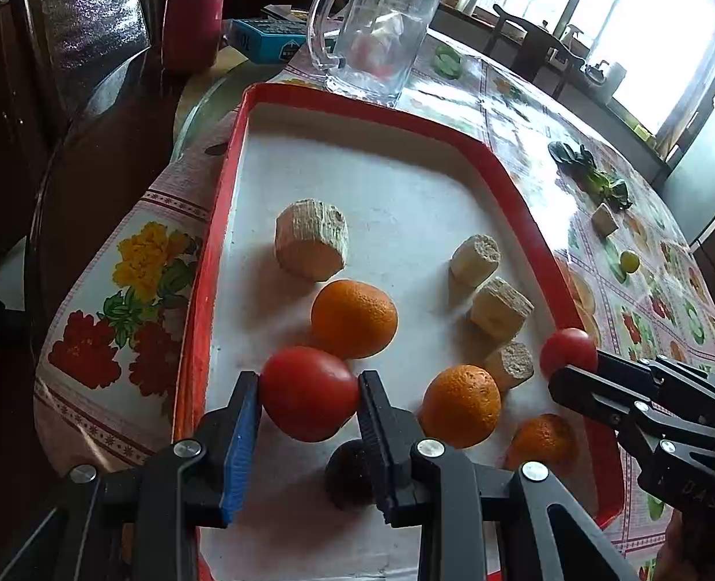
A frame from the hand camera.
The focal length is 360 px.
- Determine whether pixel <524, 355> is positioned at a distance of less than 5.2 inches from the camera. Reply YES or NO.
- NO
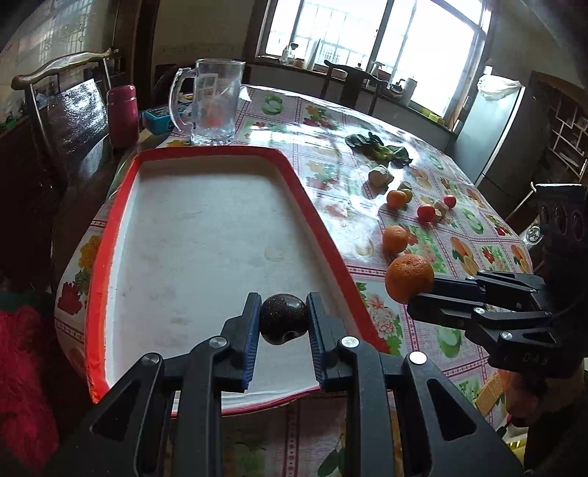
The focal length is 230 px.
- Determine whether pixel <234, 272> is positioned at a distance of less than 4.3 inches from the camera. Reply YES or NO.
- NO
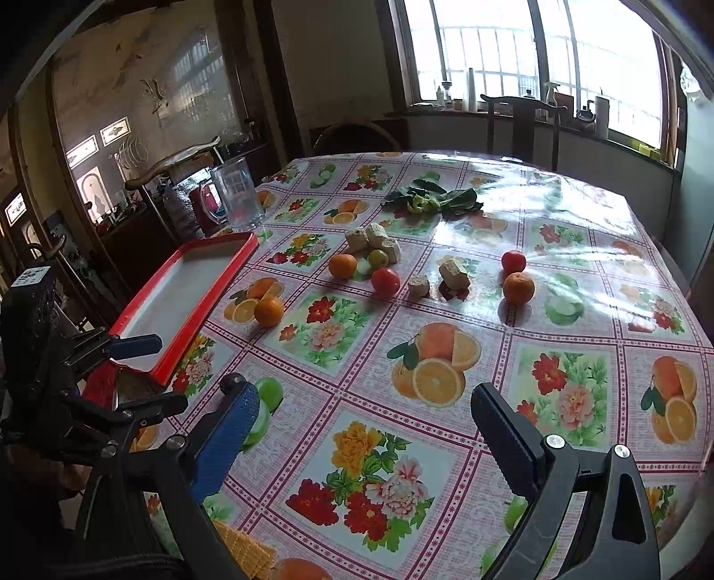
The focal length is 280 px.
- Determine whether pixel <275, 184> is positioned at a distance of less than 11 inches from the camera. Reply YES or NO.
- NO
